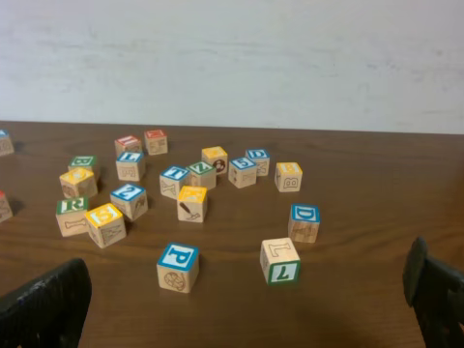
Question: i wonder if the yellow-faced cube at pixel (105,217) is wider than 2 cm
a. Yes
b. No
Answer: a

